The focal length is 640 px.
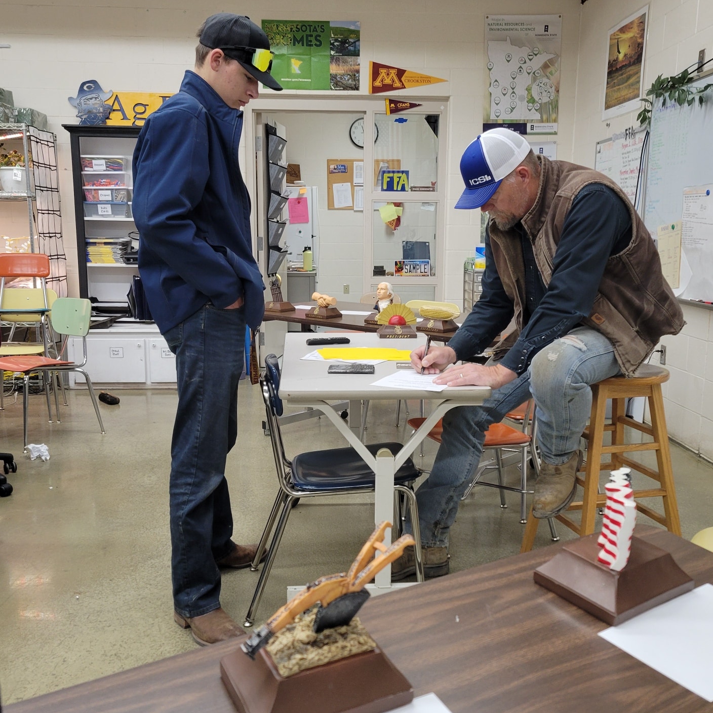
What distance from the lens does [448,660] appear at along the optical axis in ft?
2.71

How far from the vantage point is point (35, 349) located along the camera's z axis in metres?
4.29

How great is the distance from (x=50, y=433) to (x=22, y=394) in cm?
143

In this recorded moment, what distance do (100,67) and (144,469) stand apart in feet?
12.1

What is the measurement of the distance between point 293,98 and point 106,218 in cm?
189

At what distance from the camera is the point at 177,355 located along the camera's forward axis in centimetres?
191

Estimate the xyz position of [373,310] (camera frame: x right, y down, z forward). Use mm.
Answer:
(105, -284, 3928)

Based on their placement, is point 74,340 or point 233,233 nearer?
point 233,233

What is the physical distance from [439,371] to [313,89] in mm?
4128

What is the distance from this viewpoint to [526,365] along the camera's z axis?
76.5 inches

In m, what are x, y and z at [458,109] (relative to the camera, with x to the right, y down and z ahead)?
(0.88, -2.15, 5.51)

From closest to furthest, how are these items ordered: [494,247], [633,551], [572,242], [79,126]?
[633,551] < [572,242] < [494,247] < [79,126]

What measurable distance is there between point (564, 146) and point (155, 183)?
476 cm

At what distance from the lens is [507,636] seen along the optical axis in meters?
0.88

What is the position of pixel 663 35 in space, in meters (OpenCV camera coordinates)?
(1.96, -2.05, 4.02)

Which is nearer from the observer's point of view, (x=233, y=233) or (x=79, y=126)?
(x=233, y=233)

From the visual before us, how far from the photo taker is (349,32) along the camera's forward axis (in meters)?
5.33

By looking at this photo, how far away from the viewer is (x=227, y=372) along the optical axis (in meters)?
1.92

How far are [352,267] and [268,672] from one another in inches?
278

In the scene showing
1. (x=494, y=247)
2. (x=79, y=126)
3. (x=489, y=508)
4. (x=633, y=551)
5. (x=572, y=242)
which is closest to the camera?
(x=633, y=551)

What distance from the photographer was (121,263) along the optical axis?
5.37 meters

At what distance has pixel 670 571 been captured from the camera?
0.98 m

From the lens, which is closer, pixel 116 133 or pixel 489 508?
pixel 489 508
